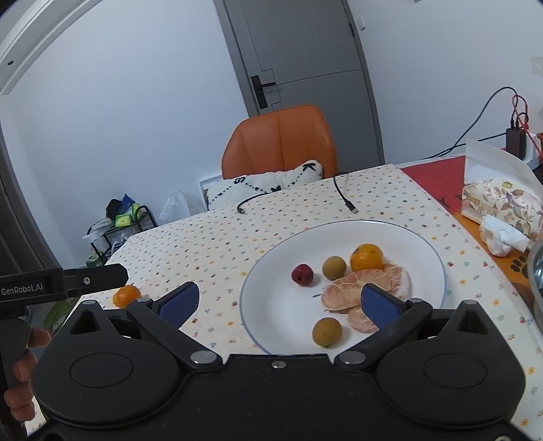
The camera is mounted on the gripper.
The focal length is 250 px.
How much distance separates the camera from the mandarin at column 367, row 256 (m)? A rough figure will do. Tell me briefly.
The mandarin at column 367, row 256 sits about 0.25 m away.
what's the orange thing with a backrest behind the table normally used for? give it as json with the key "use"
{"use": "sitting on"}
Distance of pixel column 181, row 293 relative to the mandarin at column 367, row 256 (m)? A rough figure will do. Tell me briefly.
I'd say 0.20 m.
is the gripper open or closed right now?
it's open
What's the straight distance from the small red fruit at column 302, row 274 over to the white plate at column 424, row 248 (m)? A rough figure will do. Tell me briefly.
About 0.14 m apart.
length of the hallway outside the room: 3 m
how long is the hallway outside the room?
3 m
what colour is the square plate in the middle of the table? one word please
round
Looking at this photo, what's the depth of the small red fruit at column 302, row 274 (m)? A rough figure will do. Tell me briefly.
Its depth is about 0.28 m.
